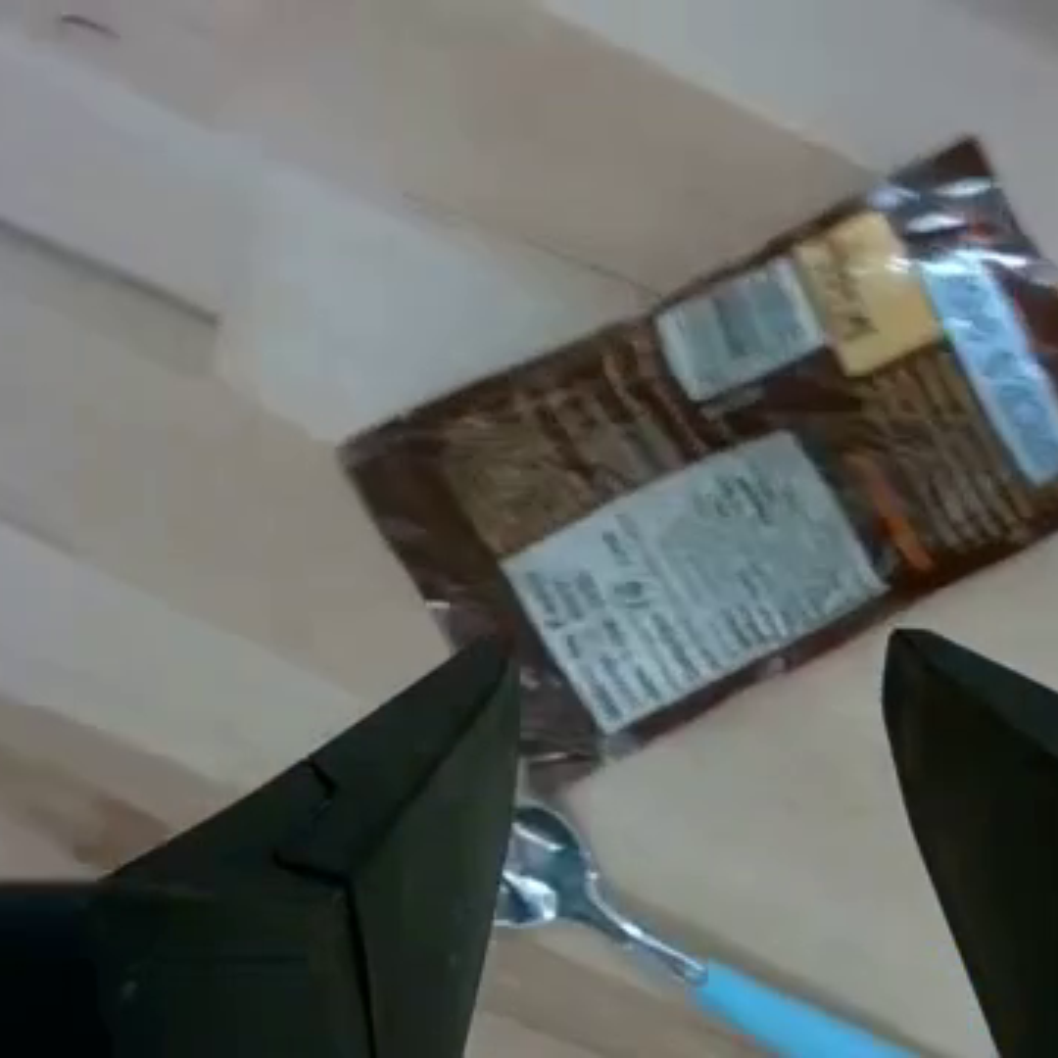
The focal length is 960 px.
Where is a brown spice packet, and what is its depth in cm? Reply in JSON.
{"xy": [700, 489], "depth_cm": 17.1}
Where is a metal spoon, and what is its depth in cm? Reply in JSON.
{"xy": [551, 877], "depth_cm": 19.8}
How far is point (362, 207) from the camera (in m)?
0.177
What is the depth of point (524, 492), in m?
0.180
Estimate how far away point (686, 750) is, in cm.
19.4
